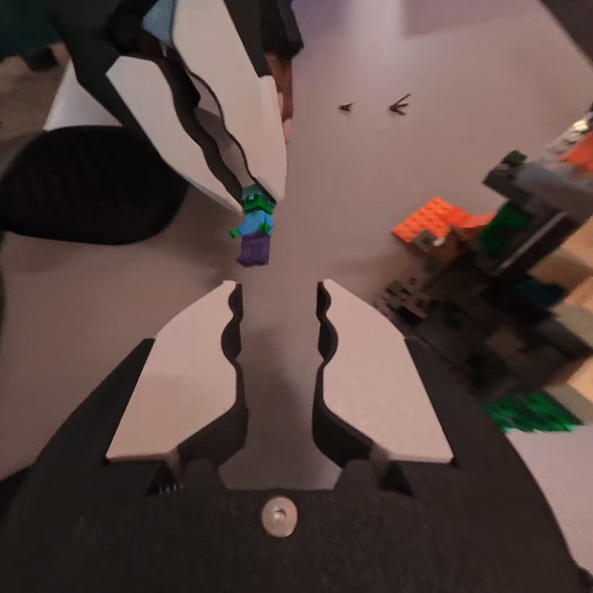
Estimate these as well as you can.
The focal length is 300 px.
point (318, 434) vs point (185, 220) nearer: point (318, 434)
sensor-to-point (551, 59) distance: 31 cm
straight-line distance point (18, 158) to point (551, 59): 52 cm
